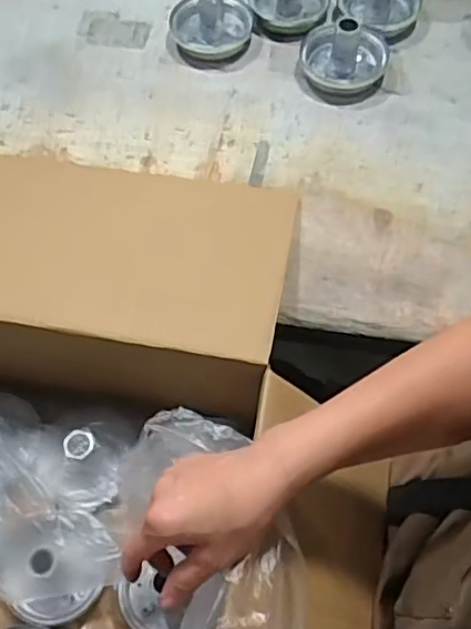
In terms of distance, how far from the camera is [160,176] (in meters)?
0.661

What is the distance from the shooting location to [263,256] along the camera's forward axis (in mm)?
719

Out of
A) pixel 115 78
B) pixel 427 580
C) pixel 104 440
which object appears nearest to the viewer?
pixel 427 580

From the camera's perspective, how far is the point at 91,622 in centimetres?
54.1

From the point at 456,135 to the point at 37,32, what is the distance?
1.658ft

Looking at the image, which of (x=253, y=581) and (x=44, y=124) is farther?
(x=44, y=124)

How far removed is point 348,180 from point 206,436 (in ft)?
1.061

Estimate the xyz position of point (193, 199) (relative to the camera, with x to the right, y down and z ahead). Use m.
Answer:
(-0.045, -0.122, 0.679)

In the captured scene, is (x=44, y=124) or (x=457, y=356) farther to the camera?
(x=44, y=124)

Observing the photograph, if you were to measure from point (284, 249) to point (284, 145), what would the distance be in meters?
0.110

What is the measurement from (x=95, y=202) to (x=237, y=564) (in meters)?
0.433

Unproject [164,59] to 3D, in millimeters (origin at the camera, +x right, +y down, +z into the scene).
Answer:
(-83, -295, 749)

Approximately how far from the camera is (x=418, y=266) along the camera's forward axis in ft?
1.976

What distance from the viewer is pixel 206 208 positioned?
68.5cm

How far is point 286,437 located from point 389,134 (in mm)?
407

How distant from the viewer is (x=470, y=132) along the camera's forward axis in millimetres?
689

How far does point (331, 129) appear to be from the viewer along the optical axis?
69.3 cm

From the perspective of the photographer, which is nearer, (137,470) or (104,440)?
(137,470)

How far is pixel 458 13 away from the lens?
0.798 metres

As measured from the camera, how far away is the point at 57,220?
2.340ft

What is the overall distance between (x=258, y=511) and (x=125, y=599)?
207 mm

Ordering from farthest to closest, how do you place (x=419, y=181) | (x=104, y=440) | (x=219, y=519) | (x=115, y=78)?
(x=115, y=78)
(x=419, y=181)
(x=104, y=440)
(x=219, y=519)

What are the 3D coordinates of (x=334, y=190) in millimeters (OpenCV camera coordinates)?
(101, -126, 650)
